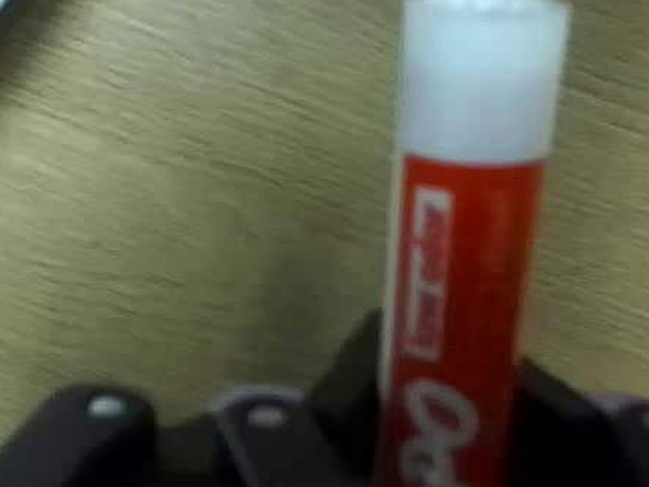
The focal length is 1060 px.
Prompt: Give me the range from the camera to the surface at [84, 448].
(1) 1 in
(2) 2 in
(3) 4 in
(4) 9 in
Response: 3

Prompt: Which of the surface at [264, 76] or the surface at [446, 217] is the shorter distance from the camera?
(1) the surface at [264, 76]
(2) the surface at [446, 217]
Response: 2

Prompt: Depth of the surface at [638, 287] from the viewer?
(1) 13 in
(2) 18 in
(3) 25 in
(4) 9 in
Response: 1

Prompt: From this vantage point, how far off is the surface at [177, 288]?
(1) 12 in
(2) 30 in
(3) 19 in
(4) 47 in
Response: 1

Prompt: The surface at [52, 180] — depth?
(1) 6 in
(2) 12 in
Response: 2

